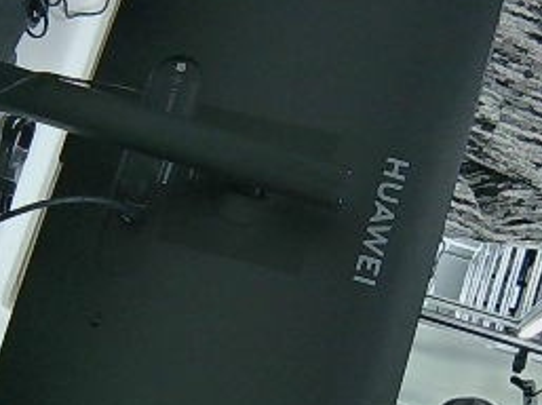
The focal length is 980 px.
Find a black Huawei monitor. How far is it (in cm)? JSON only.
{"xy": [205, 353], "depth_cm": 75.5}
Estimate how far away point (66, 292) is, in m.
0.785
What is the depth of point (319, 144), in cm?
78.6
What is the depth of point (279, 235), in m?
0.772
